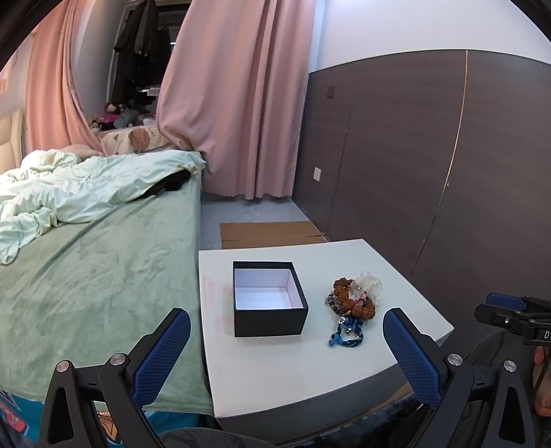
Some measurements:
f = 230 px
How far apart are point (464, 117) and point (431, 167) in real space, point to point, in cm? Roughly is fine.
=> 26
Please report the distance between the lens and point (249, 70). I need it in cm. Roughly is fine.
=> 146
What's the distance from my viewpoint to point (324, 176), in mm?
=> 1561
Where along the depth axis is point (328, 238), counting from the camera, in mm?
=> 1529
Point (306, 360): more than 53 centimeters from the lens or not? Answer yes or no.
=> no
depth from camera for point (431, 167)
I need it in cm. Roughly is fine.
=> 73
